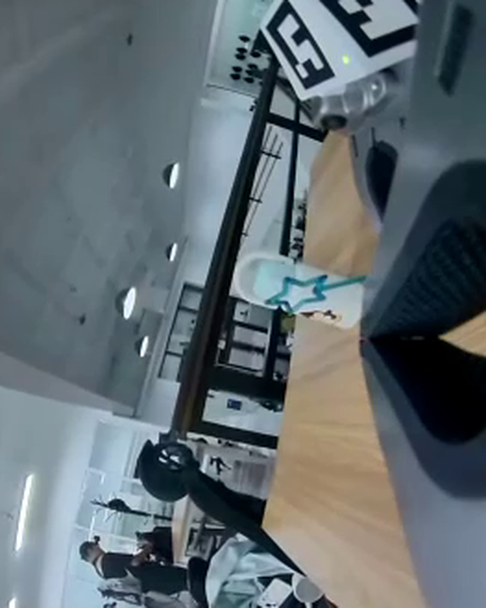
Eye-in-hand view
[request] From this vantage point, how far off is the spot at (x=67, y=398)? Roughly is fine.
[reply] 2.45 metres.
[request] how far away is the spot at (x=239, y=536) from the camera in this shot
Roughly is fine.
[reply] 0.91 metres.
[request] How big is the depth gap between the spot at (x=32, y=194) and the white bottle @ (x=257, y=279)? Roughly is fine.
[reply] 2.55 metres.
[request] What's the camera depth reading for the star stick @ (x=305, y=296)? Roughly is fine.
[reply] 0.44 metres.
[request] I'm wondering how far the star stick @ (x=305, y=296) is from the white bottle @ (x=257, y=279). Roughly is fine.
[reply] 0.08 metres.
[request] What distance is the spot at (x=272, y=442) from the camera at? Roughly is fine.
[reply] 0.73 metres.
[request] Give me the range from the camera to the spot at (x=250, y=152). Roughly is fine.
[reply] 1.18 metres.
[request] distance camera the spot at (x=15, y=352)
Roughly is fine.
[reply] 3.19 metres.
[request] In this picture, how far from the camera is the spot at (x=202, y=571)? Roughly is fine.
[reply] 0.92 metres.
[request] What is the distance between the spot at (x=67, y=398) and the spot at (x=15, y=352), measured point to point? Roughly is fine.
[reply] 1.62 metres.
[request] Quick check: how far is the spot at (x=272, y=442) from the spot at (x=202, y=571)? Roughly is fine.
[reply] 0.87 metres.
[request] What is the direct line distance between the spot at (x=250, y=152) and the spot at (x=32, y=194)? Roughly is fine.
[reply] 3.40 metres.
